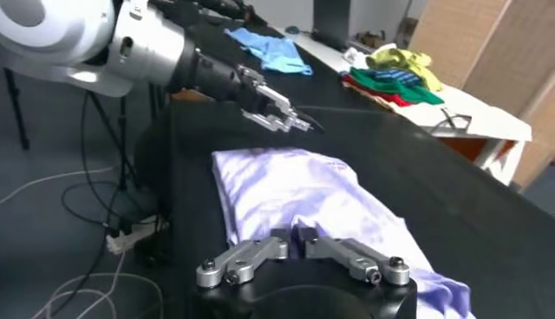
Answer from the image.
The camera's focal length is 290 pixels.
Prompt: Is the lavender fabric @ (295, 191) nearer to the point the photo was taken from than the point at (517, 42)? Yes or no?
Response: yes

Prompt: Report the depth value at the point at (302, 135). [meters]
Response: ~0.543 meters

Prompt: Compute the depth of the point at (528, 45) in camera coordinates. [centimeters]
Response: ~172.6 centimeters

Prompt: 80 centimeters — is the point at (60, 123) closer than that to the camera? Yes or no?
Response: no

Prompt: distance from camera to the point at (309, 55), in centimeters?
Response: ~120.4 centimeters

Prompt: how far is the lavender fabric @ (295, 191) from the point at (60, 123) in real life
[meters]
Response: ~2.142 meters

